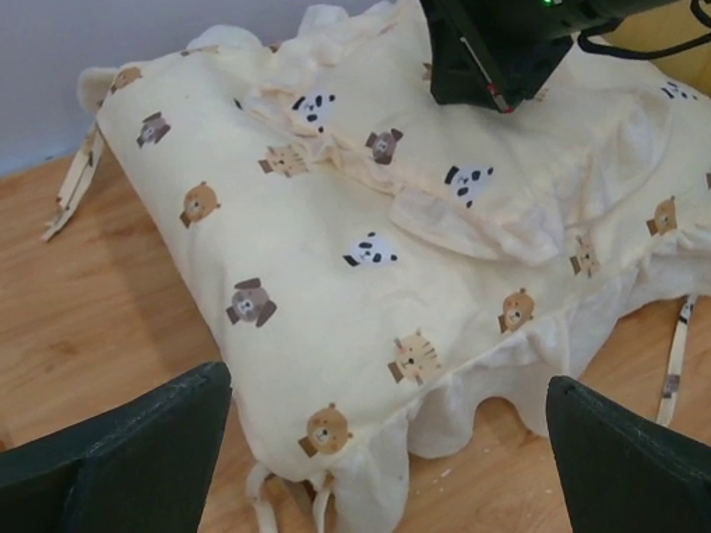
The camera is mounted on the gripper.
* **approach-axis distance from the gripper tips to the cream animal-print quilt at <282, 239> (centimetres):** 16.0
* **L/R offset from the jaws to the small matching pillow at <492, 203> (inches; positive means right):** 2.4
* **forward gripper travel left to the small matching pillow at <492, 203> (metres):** 0.195
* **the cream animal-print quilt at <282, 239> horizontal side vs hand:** left
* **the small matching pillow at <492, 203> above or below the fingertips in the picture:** above
